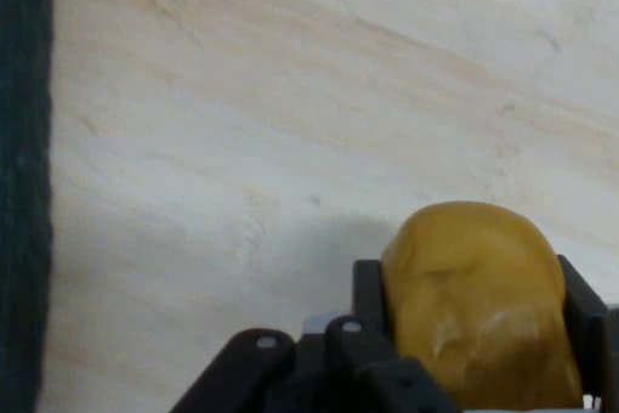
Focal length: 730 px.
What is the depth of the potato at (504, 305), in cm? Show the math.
Real size ≈ 4.1 cm
Edge pixels: (392, 324), (565, 296)
Size in pixels = √((565 - 392)² + (324 - 296)²) = 175 px
Distance from the camera = focal length · real size / size in pixels = 730 · 4.1 / 175 = 17.1 cm
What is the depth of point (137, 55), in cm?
26.2
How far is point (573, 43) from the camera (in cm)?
27.0
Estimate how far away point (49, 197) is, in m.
0.24
